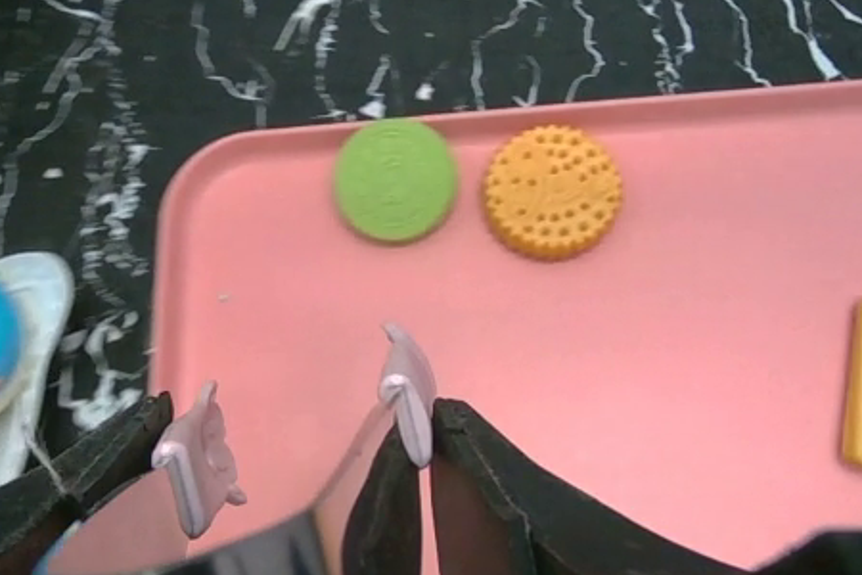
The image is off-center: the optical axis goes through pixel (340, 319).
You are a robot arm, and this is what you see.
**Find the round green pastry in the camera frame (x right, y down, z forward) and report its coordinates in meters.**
(0.020, -0.054, 0.300)

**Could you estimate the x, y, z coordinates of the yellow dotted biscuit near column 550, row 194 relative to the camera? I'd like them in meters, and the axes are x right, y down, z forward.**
(0.073, -0.043, 0.290)

